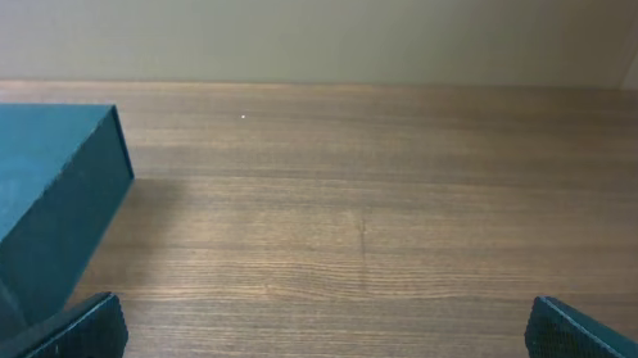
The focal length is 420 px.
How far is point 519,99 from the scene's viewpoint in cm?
59.4

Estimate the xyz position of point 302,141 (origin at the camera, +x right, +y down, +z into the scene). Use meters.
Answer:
(-0.019, -0.043, 0.483)

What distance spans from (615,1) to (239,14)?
1.718 ft

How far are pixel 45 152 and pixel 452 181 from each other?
0.36 m

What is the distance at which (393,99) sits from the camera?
1.902ft

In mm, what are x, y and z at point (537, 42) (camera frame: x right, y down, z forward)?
(320, -199, 592)

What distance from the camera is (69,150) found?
309 mm

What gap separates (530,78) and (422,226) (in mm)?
394

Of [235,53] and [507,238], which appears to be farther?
[235,53]

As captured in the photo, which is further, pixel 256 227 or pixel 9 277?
pixel 256 227

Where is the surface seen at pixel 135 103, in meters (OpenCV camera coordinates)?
(-0.241, -0.100, 0.548)

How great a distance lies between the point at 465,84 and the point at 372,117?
191 millimetres

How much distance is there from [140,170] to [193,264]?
151 mm

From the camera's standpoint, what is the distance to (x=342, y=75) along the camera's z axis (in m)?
0.61

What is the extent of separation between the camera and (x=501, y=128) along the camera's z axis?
0.52 metres

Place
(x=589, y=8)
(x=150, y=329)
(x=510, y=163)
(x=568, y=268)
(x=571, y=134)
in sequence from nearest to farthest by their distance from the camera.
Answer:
(x=150, y=329)
(x=568, y=268)
(x=510, y=163)
(x=571, y=134)
(x=589, y=8)

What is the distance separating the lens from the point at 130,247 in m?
0.34

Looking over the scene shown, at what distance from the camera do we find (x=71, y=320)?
7.9 cm

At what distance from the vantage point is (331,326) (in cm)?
28.9

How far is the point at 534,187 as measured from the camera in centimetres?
42.2

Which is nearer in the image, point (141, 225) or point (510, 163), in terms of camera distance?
point (141, 225)

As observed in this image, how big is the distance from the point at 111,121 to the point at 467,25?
476 mm

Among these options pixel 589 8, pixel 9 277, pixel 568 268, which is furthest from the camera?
pixel 589 8
